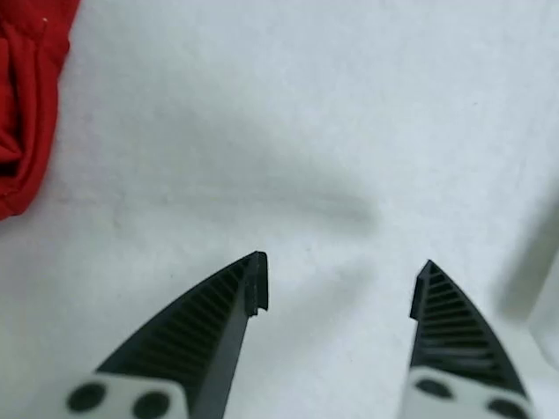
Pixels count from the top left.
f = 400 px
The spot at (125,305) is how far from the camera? 15.0 cm
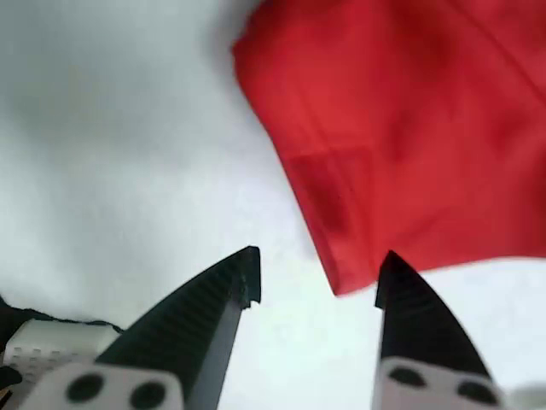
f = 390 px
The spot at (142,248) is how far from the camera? 18.0 cm
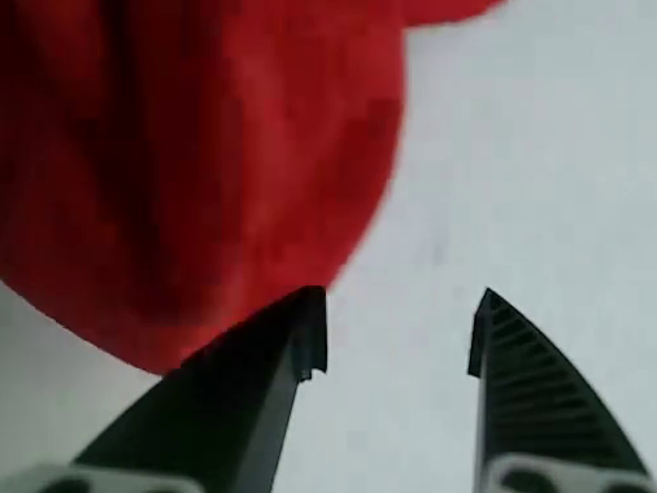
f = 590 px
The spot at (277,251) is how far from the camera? 18.5 cm
